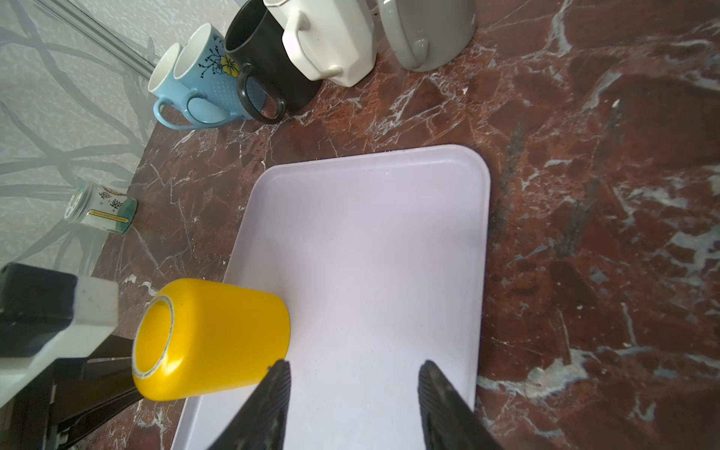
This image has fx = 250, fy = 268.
Does a push to the right in the image carry the yellow mug seen at (213, 330) away from or toward the white mug seen at (331, 49)?
toward
In the camera's image, would moving the yellow mug seen at (213, 330) straight to the right head it toward the white mug seen at (331, 49)?
yes
